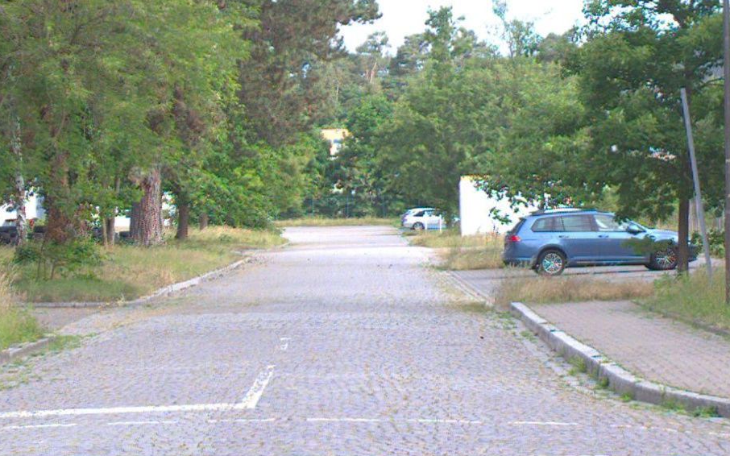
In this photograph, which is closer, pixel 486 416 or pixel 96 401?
pixel 486 416

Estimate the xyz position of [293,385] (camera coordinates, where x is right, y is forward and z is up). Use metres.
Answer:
(-0.59, 22.84, -1.30)

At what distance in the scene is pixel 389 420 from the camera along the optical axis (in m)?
19.3

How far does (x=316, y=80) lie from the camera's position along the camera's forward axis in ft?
258

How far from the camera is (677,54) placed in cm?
4260

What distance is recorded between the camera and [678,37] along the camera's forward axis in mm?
42645

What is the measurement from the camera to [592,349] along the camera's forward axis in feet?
94.3

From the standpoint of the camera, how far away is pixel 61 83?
46.9m

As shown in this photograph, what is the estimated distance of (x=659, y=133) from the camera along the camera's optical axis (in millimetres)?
41189

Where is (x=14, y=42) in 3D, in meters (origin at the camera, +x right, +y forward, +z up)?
(-5.76, 45.22, 3.04)

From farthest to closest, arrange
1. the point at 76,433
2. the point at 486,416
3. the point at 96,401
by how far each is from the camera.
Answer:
1. the point at 96,401
2. the point at 486,416
3. the point at 76,433

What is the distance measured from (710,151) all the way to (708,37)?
1747mm

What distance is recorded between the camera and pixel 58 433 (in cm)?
1833

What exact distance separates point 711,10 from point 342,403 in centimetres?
2353

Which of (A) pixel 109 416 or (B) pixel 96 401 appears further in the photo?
(B) pixel 96 401

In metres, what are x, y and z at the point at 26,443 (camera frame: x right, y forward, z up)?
(-2.17, 17.69, -1.37)

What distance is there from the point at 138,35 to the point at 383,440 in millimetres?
27569

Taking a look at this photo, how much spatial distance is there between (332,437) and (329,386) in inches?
197

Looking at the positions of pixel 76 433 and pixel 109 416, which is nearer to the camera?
pixel 76 433

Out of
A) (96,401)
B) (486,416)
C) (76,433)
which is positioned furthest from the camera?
(96,401)

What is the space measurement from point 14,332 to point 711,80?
642 inches

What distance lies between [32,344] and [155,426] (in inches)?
492

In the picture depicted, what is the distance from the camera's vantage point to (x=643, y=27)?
42667 millimetres
